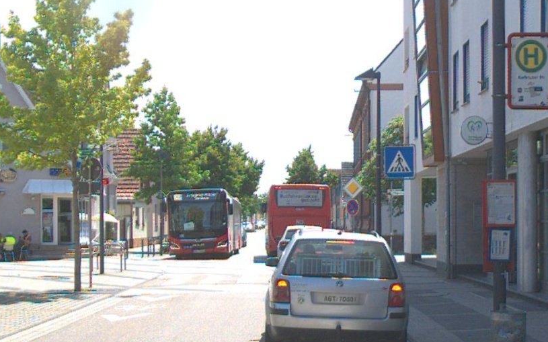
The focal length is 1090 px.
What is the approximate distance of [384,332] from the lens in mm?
12109

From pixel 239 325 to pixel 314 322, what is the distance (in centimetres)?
482

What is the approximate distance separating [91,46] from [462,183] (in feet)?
35.1

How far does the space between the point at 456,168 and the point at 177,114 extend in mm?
37271

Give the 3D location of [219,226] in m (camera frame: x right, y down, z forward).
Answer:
(-2.32, 2.26, 46.70)

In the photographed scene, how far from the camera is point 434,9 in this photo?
30145mm

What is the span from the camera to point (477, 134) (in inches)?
928

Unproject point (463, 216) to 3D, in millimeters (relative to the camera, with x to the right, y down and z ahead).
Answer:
(5211, 1191, 29615)

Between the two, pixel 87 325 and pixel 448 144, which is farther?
pixel 448 144

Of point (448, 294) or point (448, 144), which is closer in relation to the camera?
point (448, 294)

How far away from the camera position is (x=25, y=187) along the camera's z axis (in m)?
50.7

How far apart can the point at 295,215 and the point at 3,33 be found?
62.8ft

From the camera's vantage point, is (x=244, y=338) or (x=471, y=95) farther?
(x=471, y=95)

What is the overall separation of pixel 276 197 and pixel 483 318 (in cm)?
2592

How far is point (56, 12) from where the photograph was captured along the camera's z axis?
89.7 feet

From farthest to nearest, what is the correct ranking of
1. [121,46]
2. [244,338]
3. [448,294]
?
[121,46] → [448,294] → [244,338]

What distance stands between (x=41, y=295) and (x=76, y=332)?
29.3ft

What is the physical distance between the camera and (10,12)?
2590cm

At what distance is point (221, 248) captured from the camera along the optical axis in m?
46.5

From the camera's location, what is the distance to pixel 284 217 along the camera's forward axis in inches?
1690

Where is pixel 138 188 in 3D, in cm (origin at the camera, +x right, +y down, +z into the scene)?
(-878, 109, 7126)

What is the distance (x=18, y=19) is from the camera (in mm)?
25983

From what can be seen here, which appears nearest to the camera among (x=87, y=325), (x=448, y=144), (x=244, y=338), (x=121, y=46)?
(x=244, y=338)
